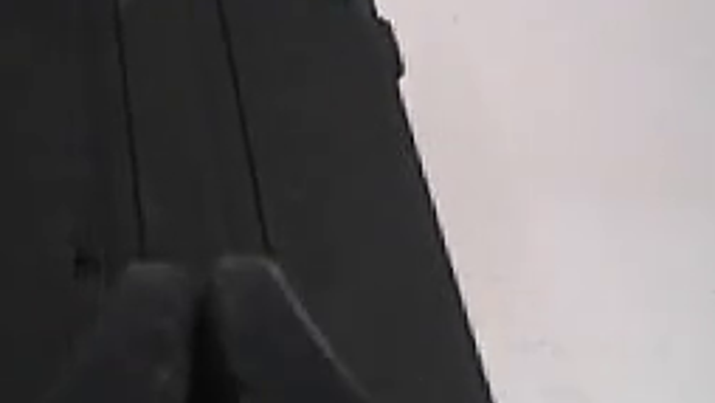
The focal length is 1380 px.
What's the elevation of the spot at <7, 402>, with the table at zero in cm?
5.8 centimeters
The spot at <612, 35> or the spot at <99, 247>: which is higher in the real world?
the spot at <99, 247>
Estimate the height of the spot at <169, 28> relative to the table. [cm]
5.6 centimeters
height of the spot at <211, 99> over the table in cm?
5.7 centimeters
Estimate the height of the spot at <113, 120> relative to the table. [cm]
5.6 centimeters
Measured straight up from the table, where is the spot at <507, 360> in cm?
0.0 centimeters
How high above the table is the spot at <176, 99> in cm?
5.7 centimeters
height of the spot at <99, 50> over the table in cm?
5.6 centimeters
